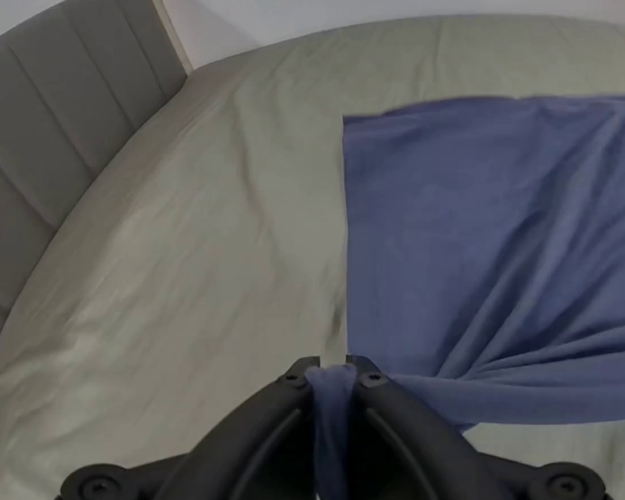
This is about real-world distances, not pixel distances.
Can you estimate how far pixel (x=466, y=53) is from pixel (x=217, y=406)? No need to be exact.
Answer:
Looks like 60 cm.
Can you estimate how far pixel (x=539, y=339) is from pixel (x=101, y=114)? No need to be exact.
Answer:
Looks like 77 cm.
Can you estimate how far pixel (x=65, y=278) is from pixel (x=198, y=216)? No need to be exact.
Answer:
Looks like 23 cm.
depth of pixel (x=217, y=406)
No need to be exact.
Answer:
Approximately 21 cm.
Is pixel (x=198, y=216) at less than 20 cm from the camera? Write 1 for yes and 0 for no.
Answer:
0
